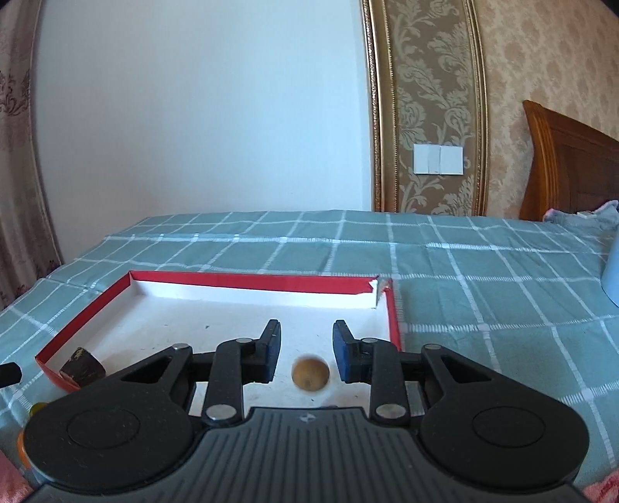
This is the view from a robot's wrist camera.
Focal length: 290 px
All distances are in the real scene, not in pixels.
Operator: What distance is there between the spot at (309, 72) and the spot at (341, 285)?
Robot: 719mm
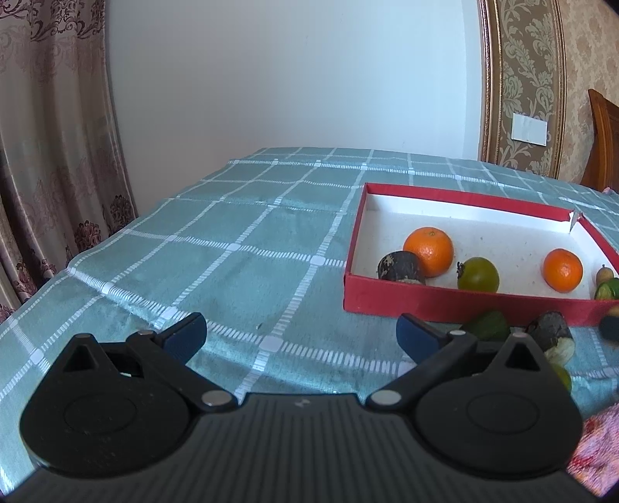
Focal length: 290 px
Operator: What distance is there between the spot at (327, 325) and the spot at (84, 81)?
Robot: 1044mm
